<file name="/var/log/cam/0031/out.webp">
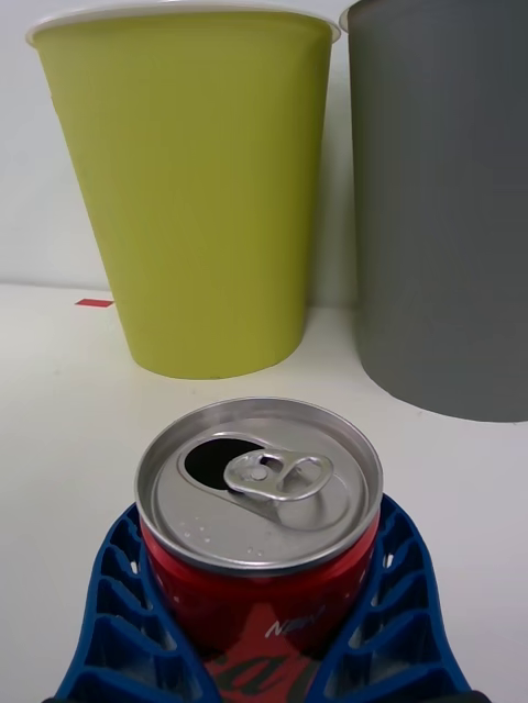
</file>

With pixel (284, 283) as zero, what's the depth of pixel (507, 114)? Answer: -138 mm
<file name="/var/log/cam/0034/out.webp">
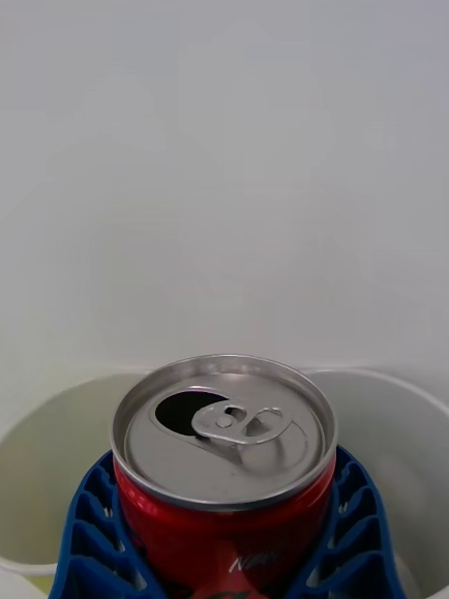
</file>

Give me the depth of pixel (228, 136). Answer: 302 mm
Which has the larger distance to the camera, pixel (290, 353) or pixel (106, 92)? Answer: Pixel (290, 353)
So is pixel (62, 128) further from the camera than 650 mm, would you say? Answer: No
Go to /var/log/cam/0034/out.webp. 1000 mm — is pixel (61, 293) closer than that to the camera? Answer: Yes
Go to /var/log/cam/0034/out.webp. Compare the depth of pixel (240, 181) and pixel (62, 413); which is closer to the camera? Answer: Pixel (240, 181)
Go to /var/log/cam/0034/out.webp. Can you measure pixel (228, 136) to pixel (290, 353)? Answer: 199 mm
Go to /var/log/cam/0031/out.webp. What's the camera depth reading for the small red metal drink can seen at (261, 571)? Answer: 83 mm
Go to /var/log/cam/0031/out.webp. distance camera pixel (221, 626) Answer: 91 mm
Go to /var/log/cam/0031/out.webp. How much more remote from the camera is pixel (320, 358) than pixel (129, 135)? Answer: 108 mm
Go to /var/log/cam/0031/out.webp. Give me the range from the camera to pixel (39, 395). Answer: 322 mm
